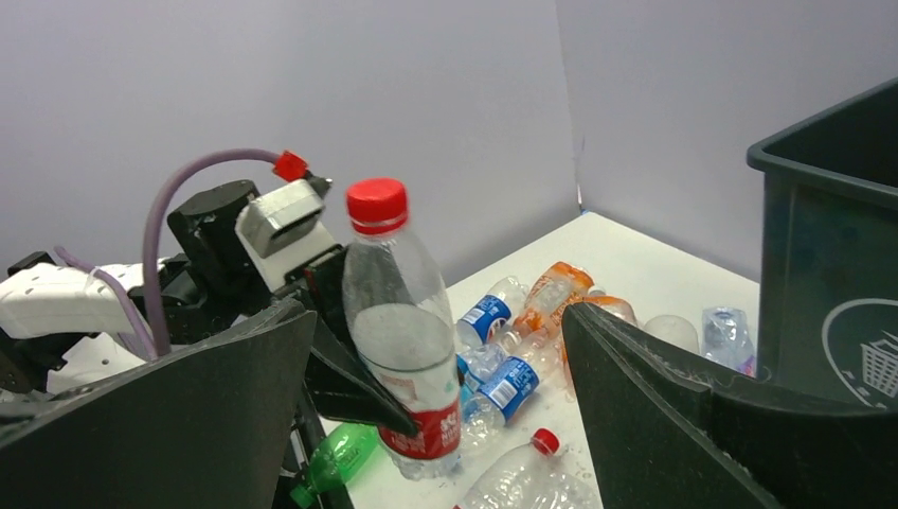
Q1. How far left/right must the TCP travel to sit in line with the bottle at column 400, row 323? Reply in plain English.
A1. Probably 0.021 m left.

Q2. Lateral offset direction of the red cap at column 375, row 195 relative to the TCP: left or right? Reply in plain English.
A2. Confirmed: left.

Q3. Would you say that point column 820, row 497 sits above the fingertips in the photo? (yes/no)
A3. No.

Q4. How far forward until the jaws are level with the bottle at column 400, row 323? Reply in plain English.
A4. About 0.050 m, forward only.

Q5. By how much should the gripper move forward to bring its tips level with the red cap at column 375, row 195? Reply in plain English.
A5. 0.083 m.

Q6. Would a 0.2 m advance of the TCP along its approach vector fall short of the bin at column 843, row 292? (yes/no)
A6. No

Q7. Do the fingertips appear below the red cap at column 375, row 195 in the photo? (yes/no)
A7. Yes.

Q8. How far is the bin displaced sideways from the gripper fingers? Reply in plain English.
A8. I'd say 0.335 m right.

